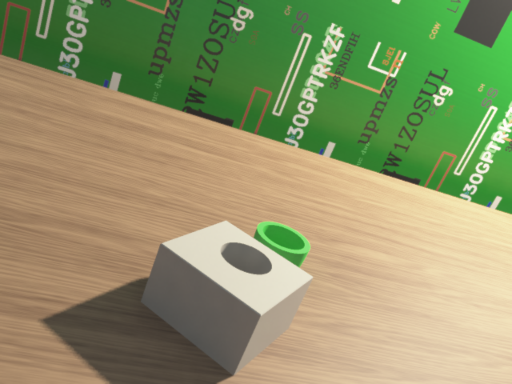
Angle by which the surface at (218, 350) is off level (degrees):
90
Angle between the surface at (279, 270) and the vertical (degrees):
90
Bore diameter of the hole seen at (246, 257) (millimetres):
31
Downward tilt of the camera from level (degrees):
21
